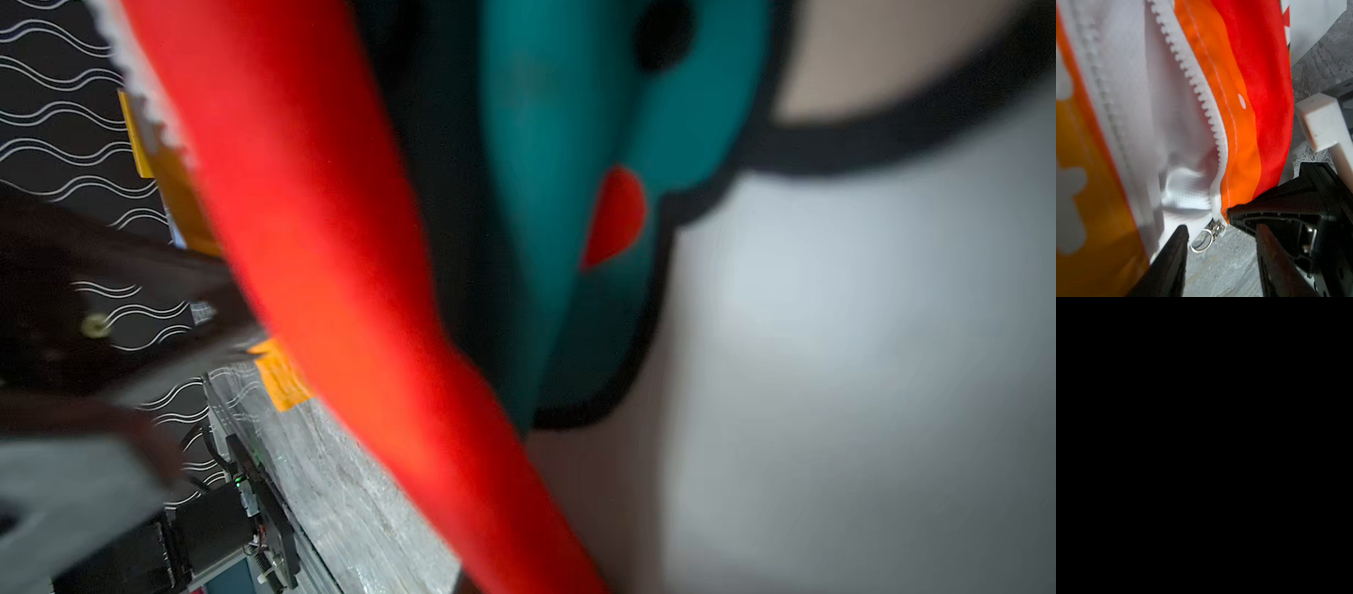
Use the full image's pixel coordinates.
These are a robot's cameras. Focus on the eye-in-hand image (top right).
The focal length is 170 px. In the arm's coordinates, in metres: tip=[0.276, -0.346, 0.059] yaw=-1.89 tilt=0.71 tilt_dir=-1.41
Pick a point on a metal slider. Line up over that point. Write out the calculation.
Metal slider: at (1216, 229)
Where the gripper would land: (1191, 207)
Gap right in the picture ≈ 0.033 m
Gap up in the picture ≈ -0.040 m
Picture right, in the arm's axes = (cos(yaw), sin(yaw)) = (cos(-1.89), sin(-1.89)) = (-0.314, -0.949)
Picture up, in the arm's axes = (-sin(yaw), cos(yaw)) = (0.949, -0.314)
Move = gap right × picture right + gap up × picture up = 0.033 × (-0.314, -0.949) + (-0.040) × (0.949, -0.314) = (-0.048, -0.019) m
New position = tip + move = (0.276, -0.346) + (-0.048, -0.019) = (0.228, -0.365) m
Distance to move = √((-0.048)² + (-0.019)²) = 0.052 m
Lined up already (within 0.02 m)? 0.052 ≥ 0.02, so no
